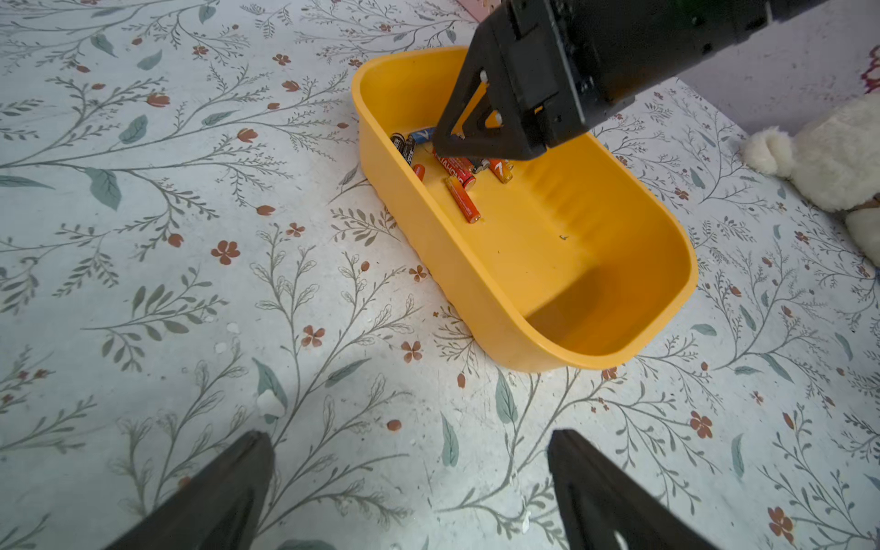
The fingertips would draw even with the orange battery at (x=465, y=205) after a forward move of 183 mm.
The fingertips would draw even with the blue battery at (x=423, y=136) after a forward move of 237 mm.
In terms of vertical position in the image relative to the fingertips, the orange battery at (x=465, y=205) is further up.
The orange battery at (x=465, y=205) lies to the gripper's right.
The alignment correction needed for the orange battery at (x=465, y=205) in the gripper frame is 38 mm to the right and 21 mm up.
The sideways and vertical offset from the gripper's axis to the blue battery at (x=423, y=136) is 4 mm to the right and 65 mm up.
